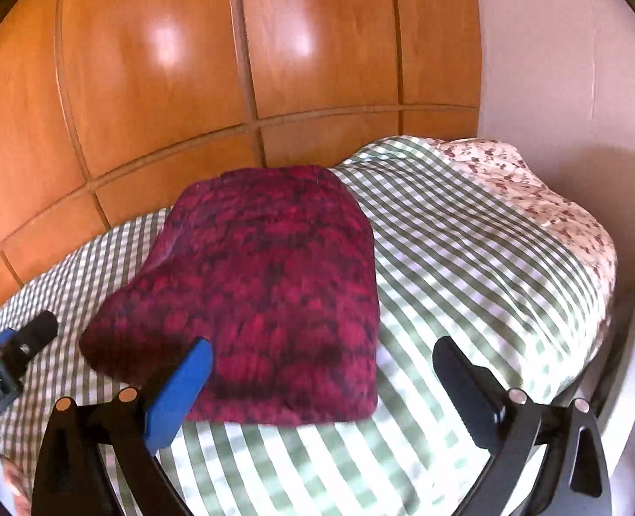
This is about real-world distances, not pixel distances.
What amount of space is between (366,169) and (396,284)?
35.7 centimetres

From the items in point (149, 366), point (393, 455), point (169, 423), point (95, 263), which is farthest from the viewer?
point (95, 263)

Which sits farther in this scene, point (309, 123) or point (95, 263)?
point (309, 123)

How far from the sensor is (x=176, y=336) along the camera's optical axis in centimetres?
14.4

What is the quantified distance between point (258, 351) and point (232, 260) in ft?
0.240

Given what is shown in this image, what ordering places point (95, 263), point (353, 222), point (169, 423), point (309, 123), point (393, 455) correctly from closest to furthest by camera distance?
point (169, 423) < point (393, 455) < point (353, 222) < point (95, 263) < point (309, 123)

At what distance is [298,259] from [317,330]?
0.175ft

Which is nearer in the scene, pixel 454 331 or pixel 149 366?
pixel 149 366

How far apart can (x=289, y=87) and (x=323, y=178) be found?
393mm

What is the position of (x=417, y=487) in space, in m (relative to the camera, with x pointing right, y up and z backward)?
(0.078, -0.178, -0.145)

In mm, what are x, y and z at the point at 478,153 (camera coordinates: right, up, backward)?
(446, 294, -622)

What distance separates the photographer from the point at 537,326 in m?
0.222

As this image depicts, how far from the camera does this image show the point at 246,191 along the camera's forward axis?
25.3 cm

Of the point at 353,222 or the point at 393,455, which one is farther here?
the point at 353,222

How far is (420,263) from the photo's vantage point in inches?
13.18

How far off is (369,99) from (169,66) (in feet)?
1.632

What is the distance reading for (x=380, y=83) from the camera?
607 mm

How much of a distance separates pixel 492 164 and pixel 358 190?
0.428m

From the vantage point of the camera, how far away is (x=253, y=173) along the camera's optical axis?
0.944 ft

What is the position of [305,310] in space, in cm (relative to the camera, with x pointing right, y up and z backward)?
(-0.7, -3.1, -16.0)

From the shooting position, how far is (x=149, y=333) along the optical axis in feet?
0.478

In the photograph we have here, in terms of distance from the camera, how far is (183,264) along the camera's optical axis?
0.194 m

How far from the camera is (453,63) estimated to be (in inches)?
25.07
